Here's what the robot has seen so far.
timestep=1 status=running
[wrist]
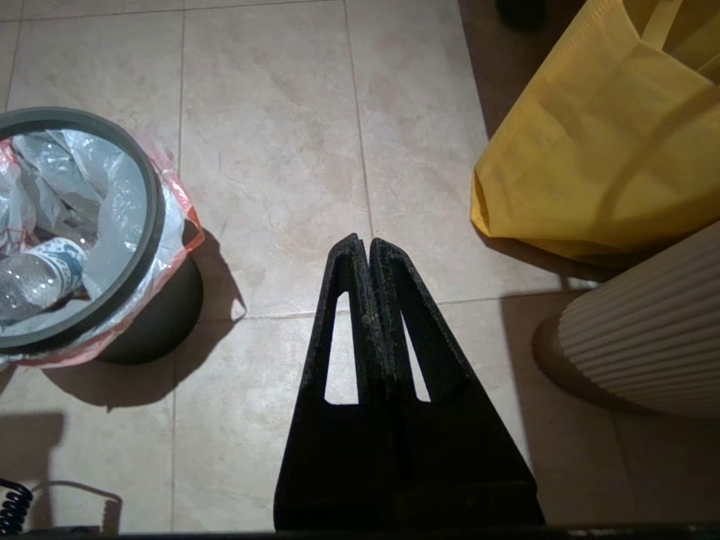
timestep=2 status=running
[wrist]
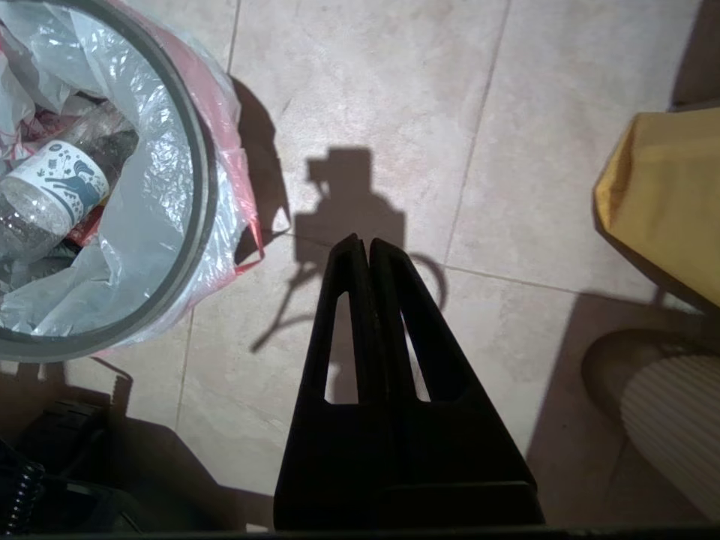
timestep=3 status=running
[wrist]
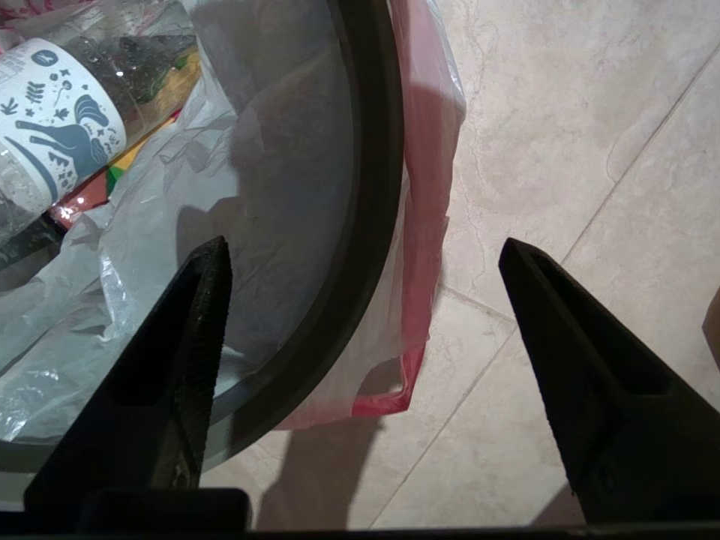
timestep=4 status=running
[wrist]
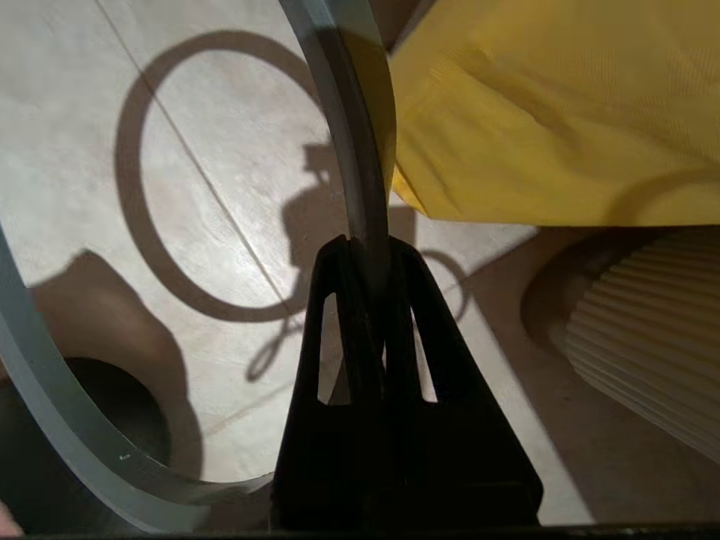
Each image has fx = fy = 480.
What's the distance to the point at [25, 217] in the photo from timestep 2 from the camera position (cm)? 38.0
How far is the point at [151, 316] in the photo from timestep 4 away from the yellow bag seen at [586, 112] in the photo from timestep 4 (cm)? 43.1
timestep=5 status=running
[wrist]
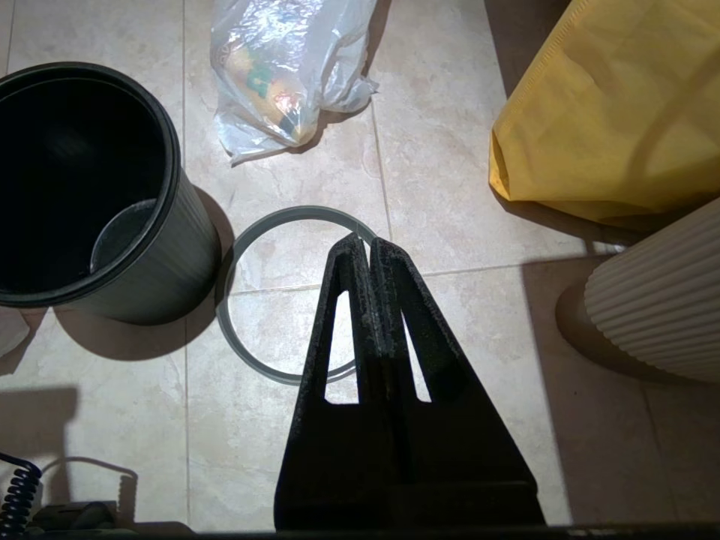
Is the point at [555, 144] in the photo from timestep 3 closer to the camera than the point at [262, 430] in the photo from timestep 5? yes
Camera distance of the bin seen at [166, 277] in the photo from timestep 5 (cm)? 53.7
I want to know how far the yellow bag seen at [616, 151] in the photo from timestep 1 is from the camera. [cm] 53.6
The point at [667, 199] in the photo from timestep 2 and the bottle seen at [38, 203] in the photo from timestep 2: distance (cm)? 58.7
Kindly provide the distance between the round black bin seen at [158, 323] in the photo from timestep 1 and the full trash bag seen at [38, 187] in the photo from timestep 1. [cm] 20.5
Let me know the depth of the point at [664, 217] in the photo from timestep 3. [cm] 46.2
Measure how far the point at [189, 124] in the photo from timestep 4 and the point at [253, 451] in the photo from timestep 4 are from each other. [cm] 35.5
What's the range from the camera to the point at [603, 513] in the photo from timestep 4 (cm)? 59.5
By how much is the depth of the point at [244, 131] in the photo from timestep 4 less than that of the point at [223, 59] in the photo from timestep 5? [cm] 23.7
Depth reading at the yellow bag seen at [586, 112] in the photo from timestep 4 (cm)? 25.4
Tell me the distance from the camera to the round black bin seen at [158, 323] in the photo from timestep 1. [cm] 59.0
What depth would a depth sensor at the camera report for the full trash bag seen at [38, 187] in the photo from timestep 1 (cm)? 51.9
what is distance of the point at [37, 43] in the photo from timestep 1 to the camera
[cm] 82.8
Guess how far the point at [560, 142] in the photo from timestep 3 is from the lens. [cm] 42.8
